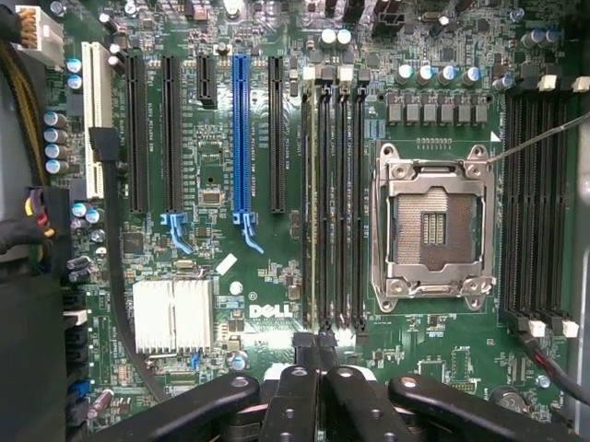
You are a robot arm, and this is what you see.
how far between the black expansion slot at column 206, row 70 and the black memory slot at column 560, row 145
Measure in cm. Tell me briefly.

Somewhere around 21.7 centimeters.

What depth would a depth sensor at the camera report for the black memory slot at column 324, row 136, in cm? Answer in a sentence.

The depth is 21.7 centimeters.

